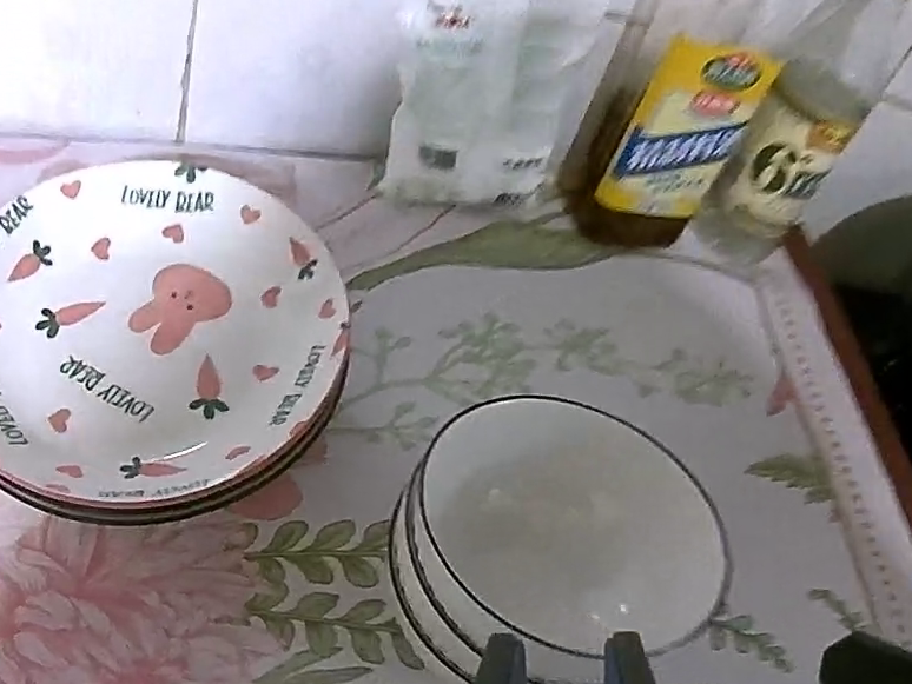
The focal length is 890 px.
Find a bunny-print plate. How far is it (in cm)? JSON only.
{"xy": [140, 327], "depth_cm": 37.1}
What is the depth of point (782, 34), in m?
0.449
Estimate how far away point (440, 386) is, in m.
0.443
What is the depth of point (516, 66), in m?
0.456
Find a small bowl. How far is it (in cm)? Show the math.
Position in the image: (560, 529)
Edges: (418, 466), (708, 619)
Span in pixels = sqrt((708 - 418)^2 + (619 - 466)^2) = 328 px
Physical span: about 11.3 cm
Distance from the camera = focal length * physical span / span in pixels = 890 * 11.3 / 328 = 30.7 cm
